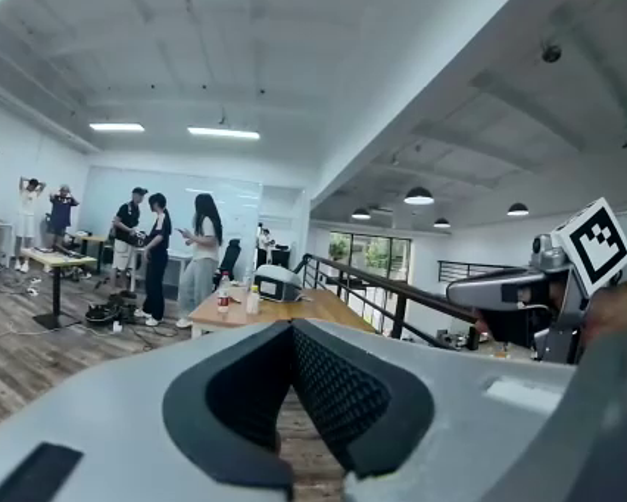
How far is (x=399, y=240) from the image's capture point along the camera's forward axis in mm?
8091

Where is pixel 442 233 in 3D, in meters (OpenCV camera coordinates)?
(4.648, -0.507, 7.587)

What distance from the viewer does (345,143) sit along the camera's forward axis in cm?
267.1

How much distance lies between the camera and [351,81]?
7.947ft

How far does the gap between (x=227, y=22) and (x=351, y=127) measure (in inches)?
84.68

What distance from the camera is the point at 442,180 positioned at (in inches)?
233.61

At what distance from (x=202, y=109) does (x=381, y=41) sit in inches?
142.56

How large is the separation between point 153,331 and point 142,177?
3734mm

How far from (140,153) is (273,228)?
4.345 m

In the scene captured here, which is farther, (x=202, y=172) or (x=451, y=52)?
(x=202, y=172)

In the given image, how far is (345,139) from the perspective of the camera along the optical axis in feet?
8.682

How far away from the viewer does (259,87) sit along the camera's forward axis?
123.66 inches

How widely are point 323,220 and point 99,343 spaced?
21.948ft

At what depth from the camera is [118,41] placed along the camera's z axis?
1.655 meters

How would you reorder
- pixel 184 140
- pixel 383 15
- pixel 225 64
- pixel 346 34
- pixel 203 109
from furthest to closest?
pixel 184 140 → pixel 203 109 → pixel 225 64 → pixel 346 34 → pixel 383 15

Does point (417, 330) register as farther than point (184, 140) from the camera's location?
No

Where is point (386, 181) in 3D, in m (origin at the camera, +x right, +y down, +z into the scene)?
(2.336, -2.120, 6.688)

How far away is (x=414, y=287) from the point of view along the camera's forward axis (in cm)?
131.6

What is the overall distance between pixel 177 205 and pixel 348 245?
5.661 m

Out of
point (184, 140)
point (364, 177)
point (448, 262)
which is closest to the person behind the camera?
point (184, 140)

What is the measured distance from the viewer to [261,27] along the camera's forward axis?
190.4cm

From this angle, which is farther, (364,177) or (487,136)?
(364,177)

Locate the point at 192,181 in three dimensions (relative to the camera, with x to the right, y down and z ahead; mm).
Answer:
(-2633, -1440, 4241)
